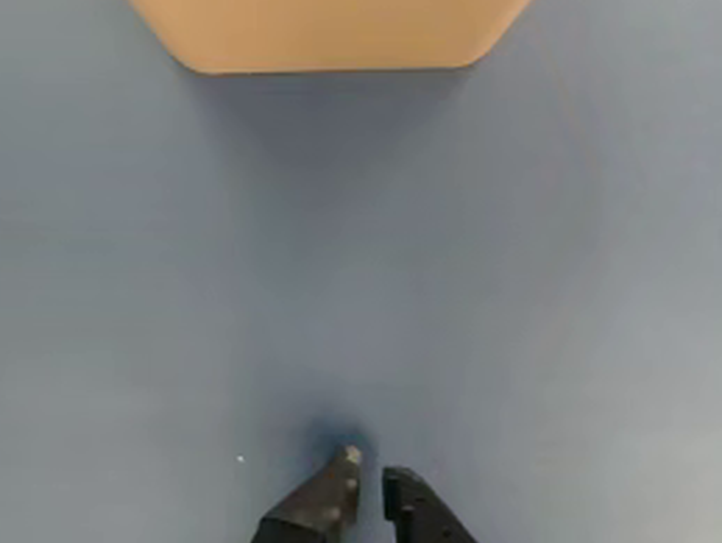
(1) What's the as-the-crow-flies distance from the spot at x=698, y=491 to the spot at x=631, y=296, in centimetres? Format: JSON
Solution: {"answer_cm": 4.8}
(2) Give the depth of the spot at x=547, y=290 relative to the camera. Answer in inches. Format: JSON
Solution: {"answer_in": 6.2}
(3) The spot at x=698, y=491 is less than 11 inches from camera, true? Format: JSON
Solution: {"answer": true}
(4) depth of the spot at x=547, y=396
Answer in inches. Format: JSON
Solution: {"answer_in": 6.2}
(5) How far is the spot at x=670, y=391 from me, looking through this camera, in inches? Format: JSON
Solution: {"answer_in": 6.2}
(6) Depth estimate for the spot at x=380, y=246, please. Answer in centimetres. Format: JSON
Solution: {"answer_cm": 15.7}
